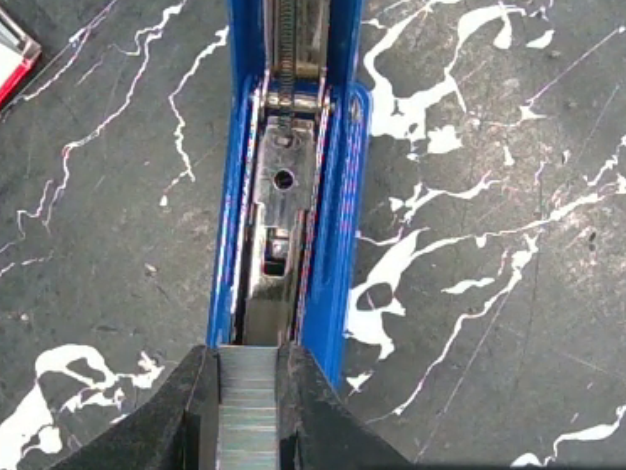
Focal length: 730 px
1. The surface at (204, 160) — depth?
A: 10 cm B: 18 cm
B: 18 cm
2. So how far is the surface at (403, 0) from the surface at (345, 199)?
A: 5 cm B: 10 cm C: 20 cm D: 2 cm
A: 5 cm
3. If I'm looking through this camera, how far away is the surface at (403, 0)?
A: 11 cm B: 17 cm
B: 17 cm
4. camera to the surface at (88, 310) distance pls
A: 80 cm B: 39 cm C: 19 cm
C: 19 cm
